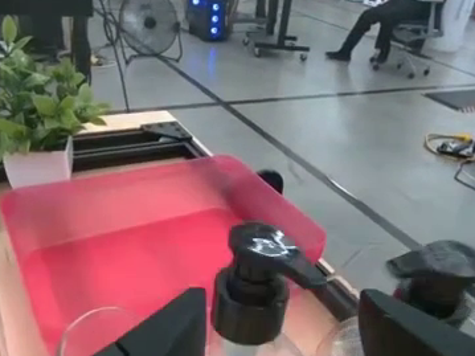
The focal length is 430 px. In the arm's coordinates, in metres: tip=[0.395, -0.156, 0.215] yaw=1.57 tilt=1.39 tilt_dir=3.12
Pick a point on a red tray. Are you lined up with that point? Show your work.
Red tray: pixel (136, 242)
Where the gripper would land if lowered vertically: below the image
Offset right in the image ≈ -0.107 m
Offset up in the image ≈ 0.308 m
Image right, in the arm's axes = (cos(yaw), sin(yaw)) = (cos(1.57), sin(1.57)) = (0.001, 1.000)
Image up, in the arm's axes = (-sin(yaw), cos(yaw)) = (-1.000, 0.001)
Move = offset right · image right + offset up · image up = -0.107 · (0.001, 1.000) + 0.308 · (-1.000, 0.001) = (-0.308, -0.107) m
New position = tip + move = (0.395, -0.156) + (-0.308, -0.107) = (0.087, -0.263) m
Distance to move = √((-0.308)² + (-0.107)²) = 0.326 m
Lined up (within 0.02 m)? 0.326 ≥ 0.02, so no
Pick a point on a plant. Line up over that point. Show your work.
Plant: pixel (25, 111)
Where the gripper would land if lowered vertically: below the image
Offset right in the image ≈ -0.222 m
Offset up in the image ≈ 0.344 m
Image right, in the arm's axes = (cos(yaw), sin(yaw)) = (cos(1.57), sin(1.57)) = (0.001, 1.000)
Image up, in the arm's axes = (-sin(yaw), cos(yaw)) = (-1.000, 0.001)
Move = offset right · image right + offset up · image up = -0.222 · (0.001, 1.000) + 0.344 · (-1.000, 0.001) = (-0.344, -0.222) m
New position = tip + move = (0.395, -0.156) + (-0.344, -0.222) = (0.051, -0.378) m
Distance to move = √((-0.344)² + (-0.222)²) = 0.409 m
Lined up already (within 0.02 m)? 0.409 ≥ 0.02, so no
